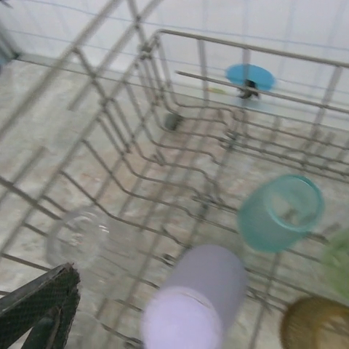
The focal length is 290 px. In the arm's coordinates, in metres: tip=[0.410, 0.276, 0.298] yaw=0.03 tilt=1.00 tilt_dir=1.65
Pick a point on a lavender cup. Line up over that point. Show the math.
Lavender cup: at (192, 301)
Spot straight below the gripper: (227, 315)
Error right in the image ~ -0.025 m
Error up in the image ~ 0.007 m
Image right, in the arm's axes = (cos(yaw), sin(yaw)) = (cos(0.03), sin(0.03)) = (1.000, 0.030)
Image up, in the arm's axes = (-sin(yaw), cos(yaw)) = (-0.030, 1.000)
Move = error right * image right + error up * image up = -0.025 * (1.000, 0.030) + 0.007 * (-0.030, 1.000) = (-0.025, 0.006) m
Target = tip + move = (0.410, 0.276) + (-0.025, 0.006) = (0.385, 0.282) m
Distance to move = sqrt((-0.025)**2 + 0.006**2) = 0.026 m
Lined up already (within 0.02 m)? 0.026 >= 0.02, so no
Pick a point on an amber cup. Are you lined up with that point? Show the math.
Amber cup: at (319, 323)
Spot straight below the gripper: (227, 315)
Error right in the image ~ 0.072 m
Error up in the image ~ -0.005 m
Image right, in the arm's axes = (cos(yaw), sin(yaw)) = (cos(0.03), sin(0.03)) = (1.000, 0.030)
Image up, in the arm's axes = (-sin(yaw), cos(yaw)) = (-0.030, 1.000)
Move = error right * image right + error up * image up = 0.072 * (1.000, 0.030) + (-0.005) * (-0.030, 1.000) = (0.072, -0.003) m
Target = tip + move = (0.410, 0.276) + (0.072, -0.003) = (0.482, 0.273) m
Distance to move = sqrt(0.072**2 + (-0.003)**2) = 0.072 m
Lined up (within 0.02 m)? 0.072 >= 0.02, so no
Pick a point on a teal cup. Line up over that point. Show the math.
Teal cup: at (280, 212)
Spot straight below the gripper: (227, 315)
Error right in the image ~ 0.050 m
Error up in the image ~ 0.084 m
Image right, in the arm's axes = (cos(yaw), sin(yaw)) = (cos(0.03), sin(0.03)) = (1.000, 0.030)
Image up, in the arm's axes = (-sin(yaw), cos(yaw)) = (-0.030, 1.000)
Move = error right * image right + error up * image up = 0.050 * (1.000, 0.030) + 0.084 * (-0.030, 1.000) = (0.047, 0.086) m
Target = tip + move = (0.410, 0.276) + (0.047, 0.086) = (0.457, 0.362) m
Distance to move = sqrt(0.047**2 + 0.086**2) = 0.098 m
Lined up already (within 0.02 m)? 0.098 >= 0.02, so no
